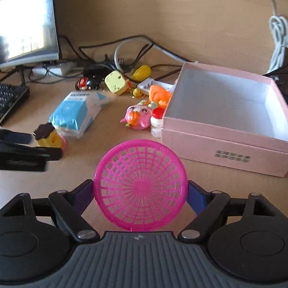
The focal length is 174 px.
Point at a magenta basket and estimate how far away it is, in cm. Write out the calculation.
Location: (140, 189)
Endpoints: (93, 185), (187, 185)
Apparent size = 187 - 93 = 94 px
True size ≈ 6.9 cm
Depth = focal length × true size / apparent size = 174 × 6.9 / 94 = 12.8 cm
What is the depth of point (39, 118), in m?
0.36
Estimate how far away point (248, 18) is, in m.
0.25
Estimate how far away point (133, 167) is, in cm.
12.8
